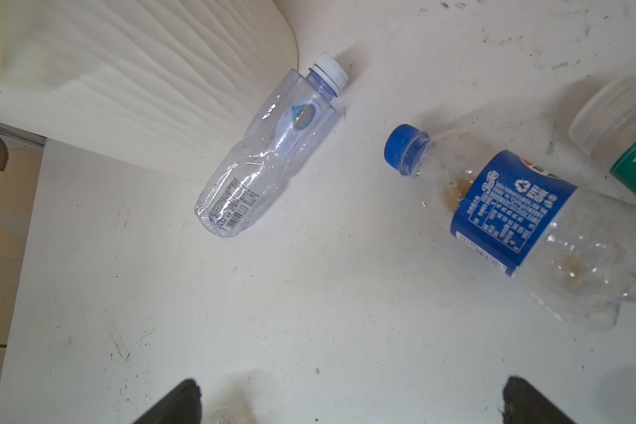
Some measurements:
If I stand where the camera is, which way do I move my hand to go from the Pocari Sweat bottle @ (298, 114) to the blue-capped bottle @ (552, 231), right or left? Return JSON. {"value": "right"}
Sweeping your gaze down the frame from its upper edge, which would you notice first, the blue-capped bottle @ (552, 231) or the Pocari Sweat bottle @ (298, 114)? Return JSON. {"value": "the Pocari Sweat bottle"}
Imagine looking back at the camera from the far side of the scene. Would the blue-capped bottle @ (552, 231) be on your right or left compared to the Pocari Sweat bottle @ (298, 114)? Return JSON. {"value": "left"}
